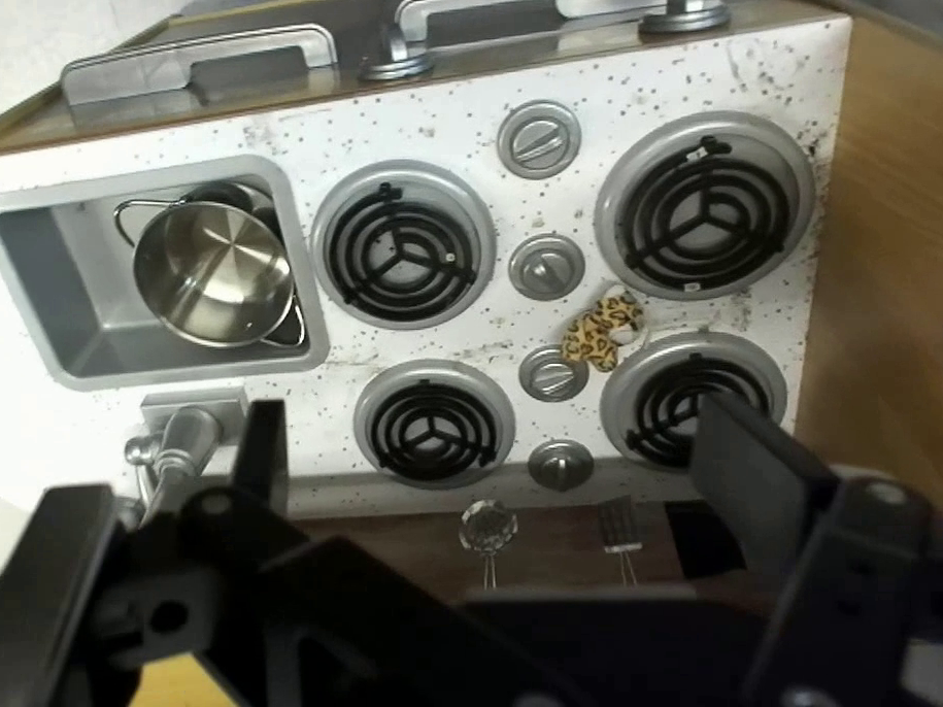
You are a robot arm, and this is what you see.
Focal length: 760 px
Edge to edge, the silver pot at pixel (x=213, y=277) spans 0.128 meters.
The silver pot at pixel (x=213, y=277) has a depth from the camera of 0.596 meters.
